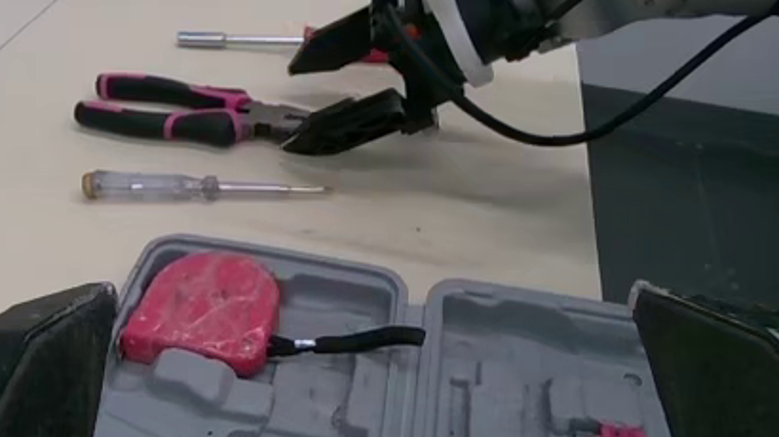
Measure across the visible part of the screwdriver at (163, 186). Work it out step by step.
True size ≈ 11.8 cm
Opposite edges: (82, 186), (304, 186)
Apparent size = 304 - 82 = 222 px
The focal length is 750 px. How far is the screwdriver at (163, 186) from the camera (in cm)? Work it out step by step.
Distance = focal length · true size / apparent size = 750 · 11.8 / 222 = 39.9 cm
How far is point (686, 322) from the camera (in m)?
0.089
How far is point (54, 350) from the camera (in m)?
0.076
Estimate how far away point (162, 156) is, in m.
0.424
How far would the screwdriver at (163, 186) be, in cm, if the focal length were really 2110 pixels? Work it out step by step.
Distance = focal length · true size / apparent size = 2110 · 11.8 / 222 = 112.2 cm
